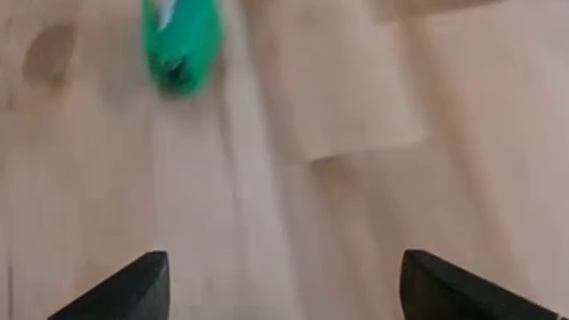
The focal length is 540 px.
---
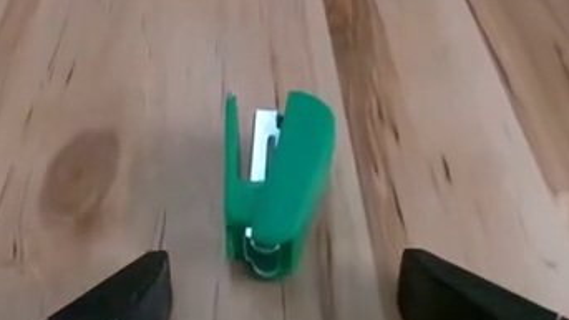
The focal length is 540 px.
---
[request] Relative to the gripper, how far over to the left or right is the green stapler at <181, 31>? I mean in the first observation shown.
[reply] 2.9 cm left.
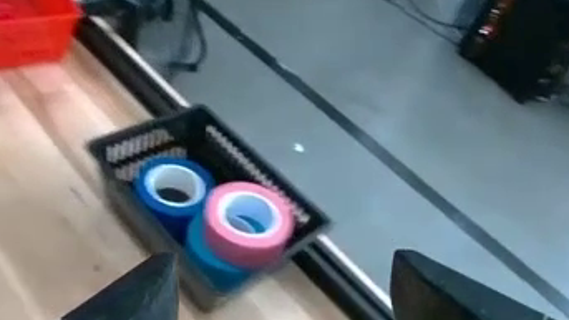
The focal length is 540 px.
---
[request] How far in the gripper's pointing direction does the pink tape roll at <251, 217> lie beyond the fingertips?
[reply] 26.5 cm.
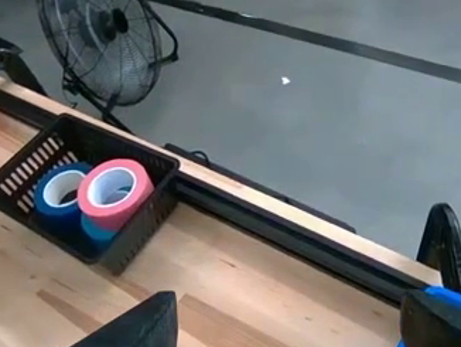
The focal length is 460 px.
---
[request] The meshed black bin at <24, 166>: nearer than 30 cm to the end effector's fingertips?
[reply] No.
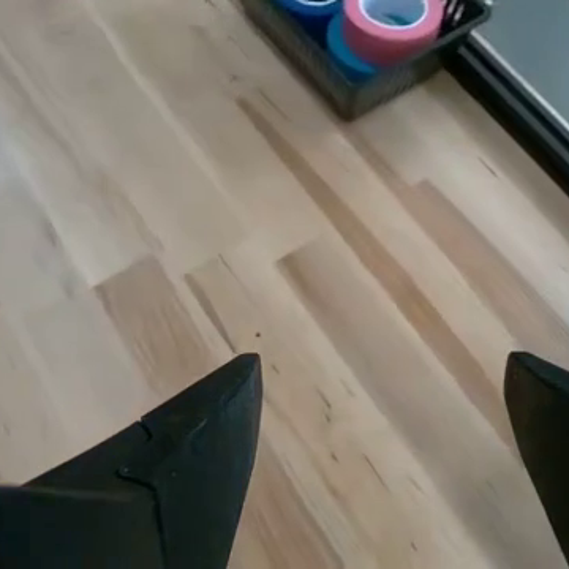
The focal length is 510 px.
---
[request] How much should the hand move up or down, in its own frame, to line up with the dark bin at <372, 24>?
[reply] 9.4 cm up.
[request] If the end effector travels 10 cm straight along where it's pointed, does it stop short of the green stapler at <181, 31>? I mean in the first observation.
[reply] No.
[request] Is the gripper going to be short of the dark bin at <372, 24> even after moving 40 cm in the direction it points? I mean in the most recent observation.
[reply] No.
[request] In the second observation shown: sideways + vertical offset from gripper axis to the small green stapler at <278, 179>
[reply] 0.4 cm left, 1.9 cm up.
